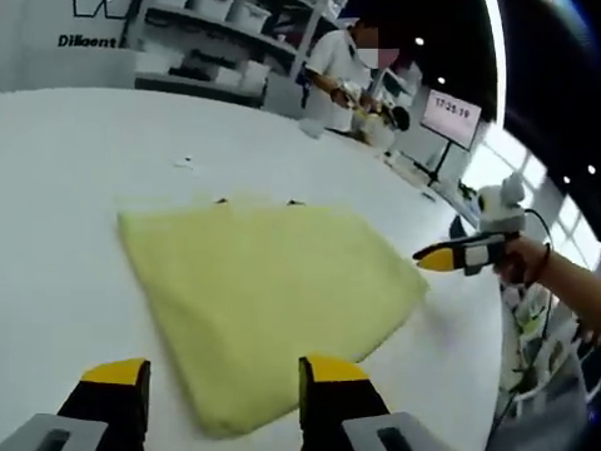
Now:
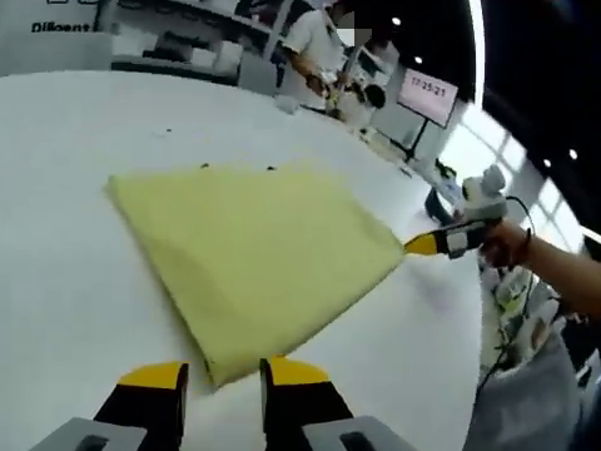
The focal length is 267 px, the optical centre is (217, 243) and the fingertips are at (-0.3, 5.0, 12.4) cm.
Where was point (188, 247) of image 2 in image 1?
[194, 296]
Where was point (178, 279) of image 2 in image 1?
[181, 331]
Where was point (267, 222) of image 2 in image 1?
[283, 269]
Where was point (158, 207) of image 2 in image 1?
[167, 251]
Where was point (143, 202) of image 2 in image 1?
[152, 245]
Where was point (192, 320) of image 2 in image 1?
[193, 375]
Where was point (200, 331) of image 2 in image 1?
[201, 387]
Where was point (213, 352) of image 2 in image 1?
[213, 408]
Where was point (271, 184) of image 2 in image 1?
[289, 224]
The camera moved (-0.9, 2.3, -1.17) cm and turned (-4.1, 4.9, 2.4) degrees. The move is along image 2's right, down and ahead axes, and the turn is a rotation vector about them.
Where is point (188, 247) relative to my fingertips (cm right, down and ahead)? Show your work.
In image 1: (194, 296)
Lens distortion: small
With the camera's turn undone = (194, 296) rotated by (4.1, -4.9, -2.4) degrees = (173, 278)
Shift in y = 278 - 247 = 31 px
Pixels from centre = 278 - 243 = 35 px
Depth = (focal length · move down - pixels from centre · move ahead) / shift = (267 · 2.3 - 35 · (-1.17)) / 31 = (614.1 - (-40.95)) / 31 = 655.05 / 31 = 21.1 cm
Right of the camera = (x - centre x) · depth / focal length = (188 - 217) · 21.1 / 267 = -2.3 cm
Down from the camera = (y - centre y) · depth / focal length = (247 - 243) · 21.1 / 267 = 0.3 cm
From the fingertips = (right, down, depth) - fingertips = (-2.3, 0.3, 21.1) - (-0.3, 5.0, 12.4) = (-2.0, -4.7, 8.7) cm
Is that point where the fingertips would close? no
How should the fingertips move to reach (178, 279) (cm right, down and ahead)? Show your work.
In image 1: (181, 331)
Lens distortion: too large to triangulate
Depth by eye ≈ 18.1 cm
Right of the camera = (x - centre x) · depth / focal length = (178 - 217) · 18.1 / 267 = -2.6 cm
Down from the camera = (y - centre y) · depth / focal length = (279 - 243) · 18.1 / 267 = 2.4 cm
From the fingertips = (right, down, depth) - fingertips = (-2.6, 2.4, 18.1) - (-0.3, 5.0, 12.4) = (-2.3, -2.6, 5.7) cm
Is that point where the fingertips would close? no
